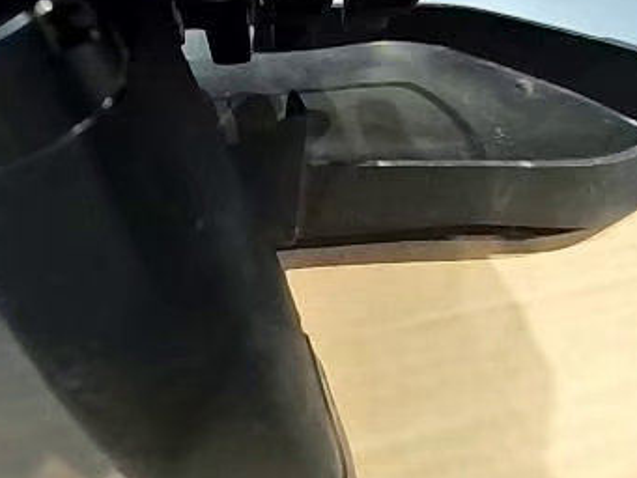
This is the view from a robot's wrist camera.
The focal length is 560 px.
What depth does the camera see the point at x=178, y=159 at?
The depth is 65 mm.
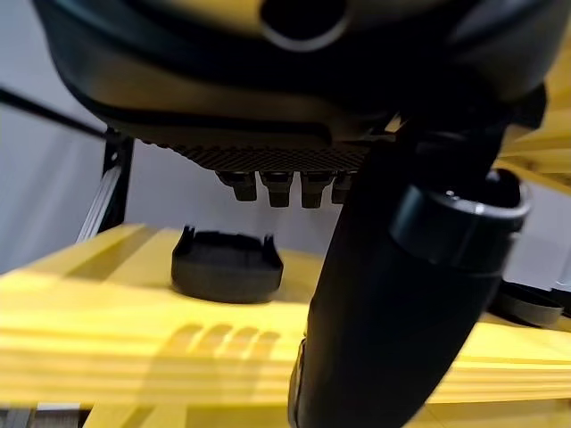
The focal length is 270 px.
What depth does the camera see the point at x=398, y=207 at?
The depth is 56 mm.
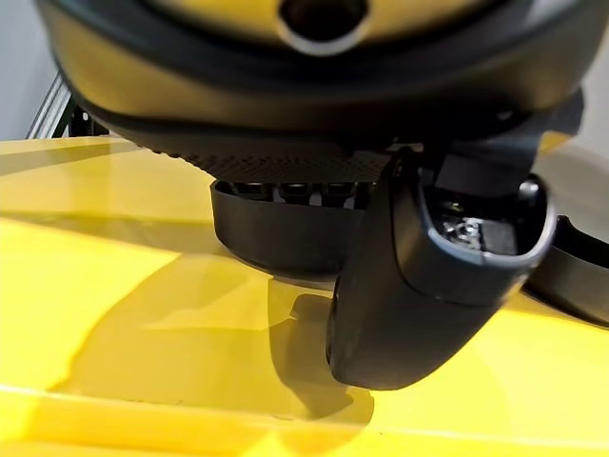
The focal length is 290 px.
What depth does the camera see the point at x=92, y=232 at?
The depth is 158 mm.
